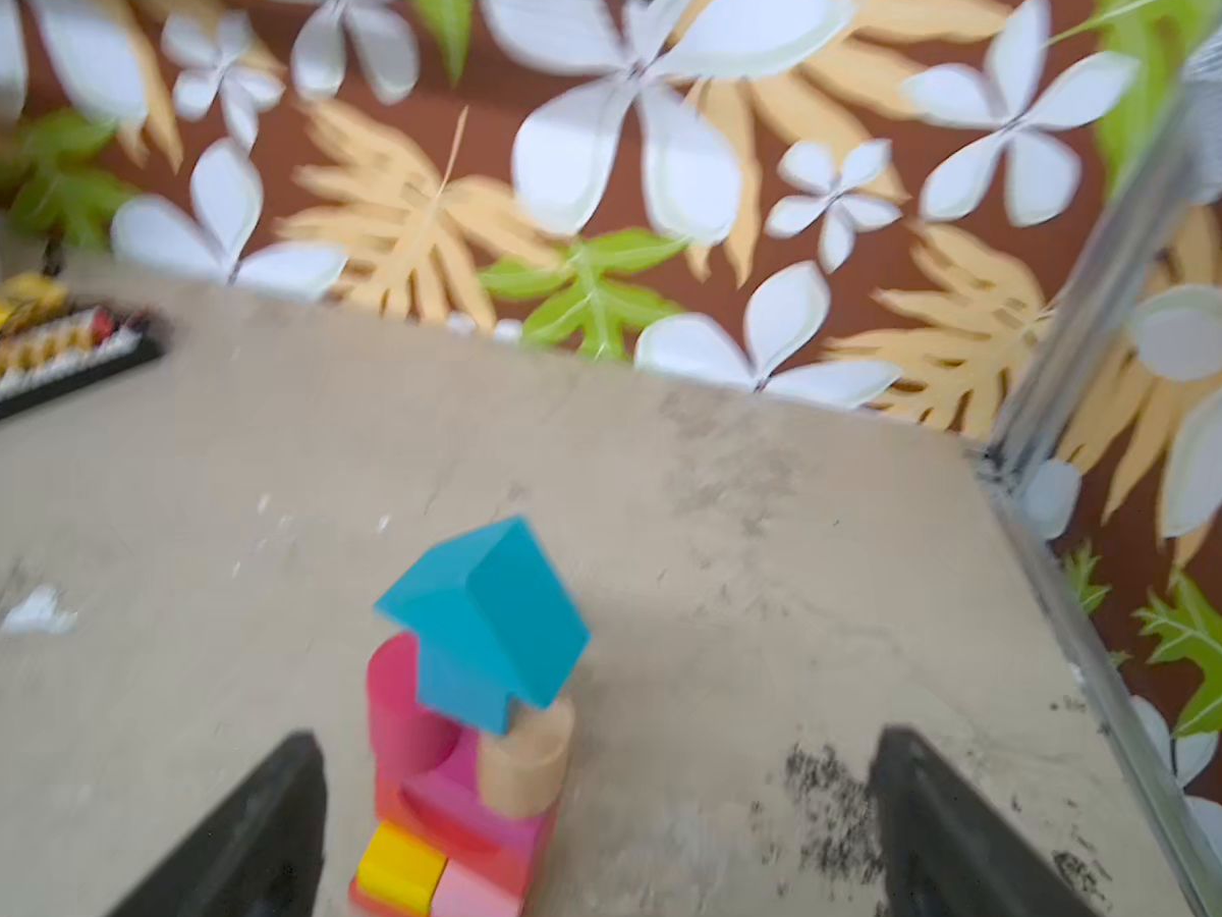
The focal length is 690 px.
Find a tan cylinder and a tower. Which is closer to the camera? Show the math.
Tan cylinder: pixel (523, 758), depth ≈ 20.3 cm
Tower: pixel (457, 842), depth ≈ 23.2 cm
Compare the depths: 20.3 < 23.2
Closer: tan cylinder
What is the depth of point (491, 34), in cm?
51.9
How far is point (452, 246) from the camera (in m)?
0.605
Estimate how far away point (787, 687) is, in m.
0.360
